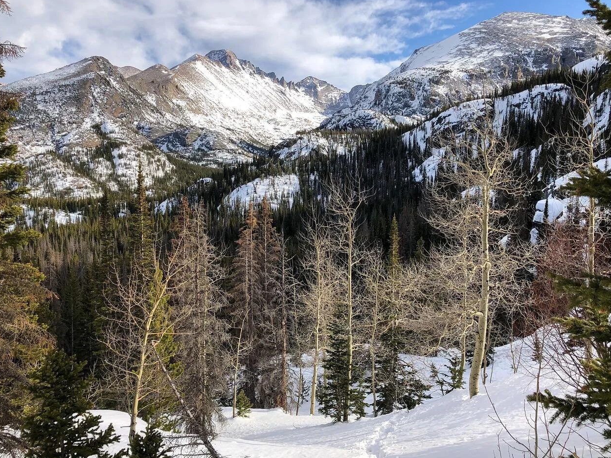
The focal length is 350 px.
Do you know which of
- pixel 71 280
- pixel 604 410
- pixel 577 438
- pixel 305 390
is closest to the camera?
pixel 604 410

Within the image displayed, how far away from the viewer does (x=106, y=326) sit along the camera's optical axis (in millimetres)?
21400

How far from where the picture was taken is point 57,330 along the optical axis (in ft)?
133

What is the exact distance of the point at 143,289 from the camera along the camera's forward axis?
1121cm

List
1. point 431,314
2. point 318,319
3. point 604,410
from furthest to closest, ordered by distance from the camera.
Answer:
point 318,319 > point 431,314 > point 604,410

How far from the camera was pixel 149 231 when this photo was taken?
33.4m

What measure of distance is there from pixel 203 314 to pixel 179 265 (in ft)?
11.2

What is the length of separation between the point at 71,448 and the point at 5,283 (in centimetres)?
398

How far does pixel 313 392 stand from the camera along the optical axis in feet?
64.0

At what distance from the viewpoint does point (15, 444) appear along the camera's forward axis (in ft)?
23.9

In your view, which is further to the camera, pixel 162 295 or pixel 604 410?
pixel 162 295

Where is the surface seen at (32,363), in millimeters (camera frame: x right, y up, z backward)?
(-9622, -4753, -12523)

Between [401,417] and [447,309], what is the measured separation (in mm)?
5140

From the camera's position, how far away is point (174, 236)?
49231 mm

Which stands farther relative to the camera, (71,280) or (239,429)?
(71,280)

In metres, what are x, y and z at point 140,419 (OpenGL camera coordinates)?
(-6.16, -7.14, -13.14)

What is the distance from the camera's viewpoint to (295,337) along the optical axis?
2566 cm

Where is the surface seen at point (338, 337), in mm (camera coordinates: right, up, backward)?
(1897, -6133, -19640)

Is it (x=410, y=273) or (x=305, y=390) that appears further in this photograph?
(x=305, y=390)

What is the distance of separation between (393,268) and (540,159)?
182ft

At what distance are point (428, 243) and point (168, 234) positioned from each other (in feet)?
174

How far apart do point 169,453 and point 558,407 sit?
40.7 ft

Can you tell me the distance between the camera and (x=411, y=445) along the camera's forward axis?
946 centimetres
